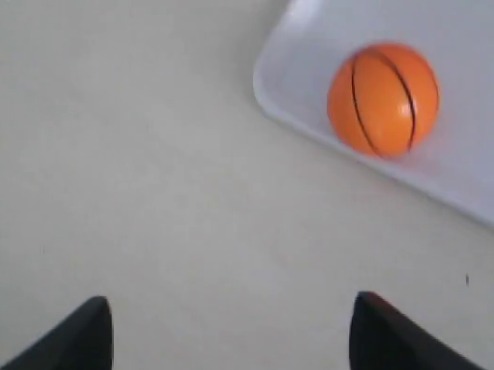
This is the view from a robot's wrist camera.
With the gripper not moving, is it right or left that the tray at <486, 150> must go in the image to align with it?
left

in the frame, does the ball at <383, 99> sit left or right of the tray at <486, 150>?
left

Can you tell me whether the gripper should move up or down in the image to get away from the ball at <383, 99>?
down

